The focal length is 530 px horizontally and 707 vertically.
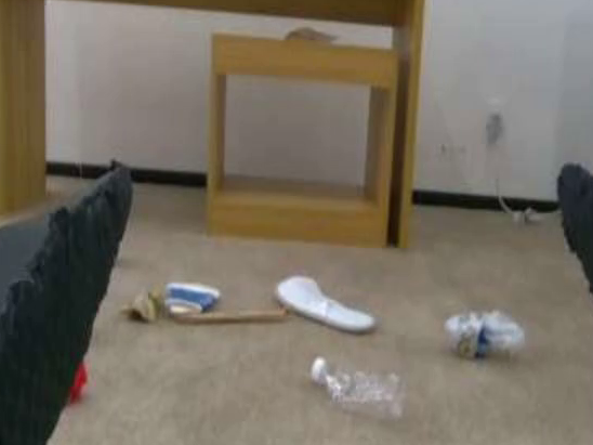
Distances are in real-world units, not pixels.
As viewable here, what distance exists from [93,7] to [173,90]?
423mm

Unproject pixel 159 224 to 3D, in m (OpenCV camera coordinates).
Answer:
(-0.449, 0.004, 1.729)

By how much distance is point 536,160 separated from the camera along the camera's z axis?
2.28 m

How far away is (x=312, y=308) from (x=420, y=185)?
4.141ft

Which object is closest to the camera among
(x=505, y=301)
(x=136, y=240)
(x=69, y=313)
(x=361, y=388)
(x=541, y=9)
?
(x=69, y=313)

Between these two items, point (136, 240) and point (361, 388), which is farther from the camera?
point (136, 240)

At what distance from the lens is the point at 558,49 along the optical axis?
2.21 meters

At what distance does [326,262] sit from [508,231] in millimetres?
882

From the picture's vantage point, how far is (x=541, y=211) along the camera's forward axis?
230.5cm

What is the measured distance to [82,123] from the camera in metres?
2.24

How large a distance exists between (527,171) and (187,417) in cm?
191.8

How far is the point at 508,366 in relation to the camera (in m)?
1.05

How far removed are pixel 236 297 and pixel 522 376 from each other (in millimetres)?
637

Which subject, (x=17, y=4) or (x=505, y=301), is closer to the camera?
(x=505, y=301)

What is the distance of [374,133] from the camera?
1808 mm

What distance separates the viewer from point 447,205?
230.9 cm

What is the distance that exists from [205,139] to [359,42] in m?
0.74

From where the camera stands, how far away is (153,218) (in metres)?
1.80

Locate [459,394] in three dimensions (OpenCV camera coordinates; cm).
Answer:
(29.6, 23.3, 95.2)

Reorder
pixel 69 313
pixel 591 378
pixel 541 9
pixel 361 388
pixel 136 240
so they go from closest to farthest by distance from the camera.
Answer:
1. pixel 69 313
2. pixel 361 388
3. pixel 591 378
4. pixel 136 240
5. pixel 541 9

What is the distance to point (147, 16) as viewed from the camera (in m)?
2.20

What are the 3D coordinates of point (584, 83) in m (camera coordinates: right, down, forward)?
(1.263, -0.455, 2.229)
